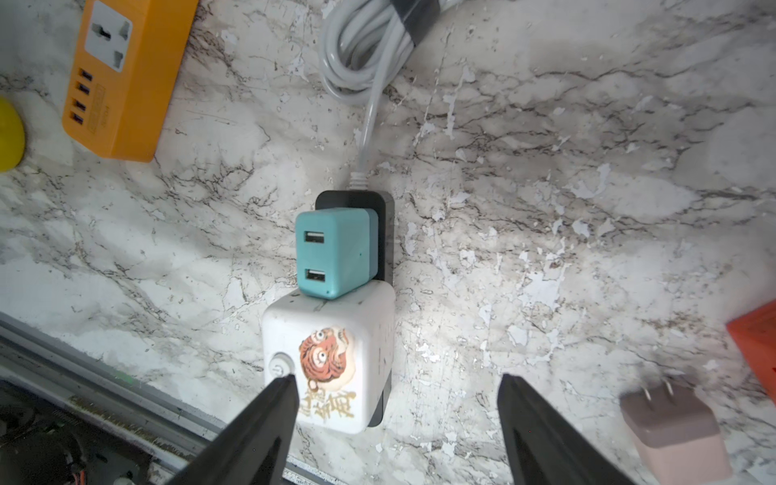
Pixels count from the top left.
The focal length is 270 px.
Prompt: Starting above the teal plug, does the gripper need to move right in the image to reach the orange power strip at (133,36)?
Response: no

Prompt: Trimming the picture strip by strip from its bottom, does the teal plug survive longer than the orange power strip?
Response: no

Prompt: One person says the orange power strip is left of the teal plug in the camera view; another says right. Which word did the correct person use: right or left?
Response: left

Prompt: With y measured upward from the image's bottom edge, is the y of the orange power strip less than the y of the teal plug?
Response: no

